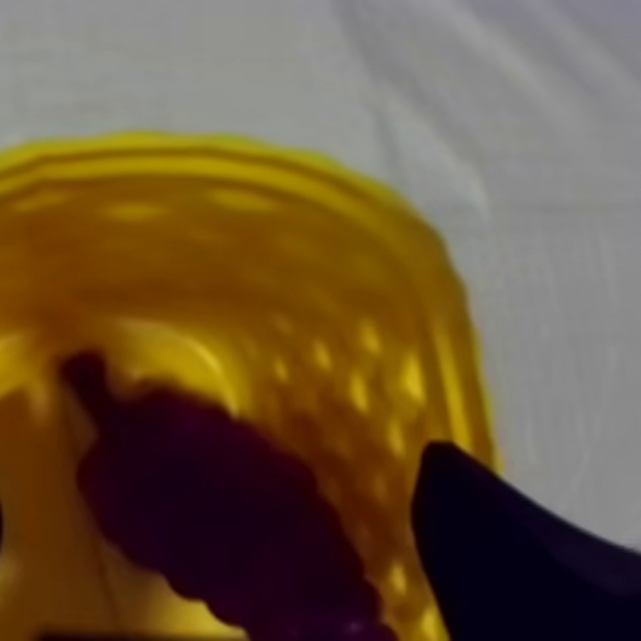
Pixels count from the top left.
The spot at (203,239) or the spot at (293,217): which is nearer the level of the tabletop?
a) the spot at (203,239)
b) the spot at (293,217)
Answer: a)
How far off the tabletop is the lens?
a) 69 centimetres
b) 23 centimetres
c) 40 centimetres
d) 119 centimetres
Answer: b)
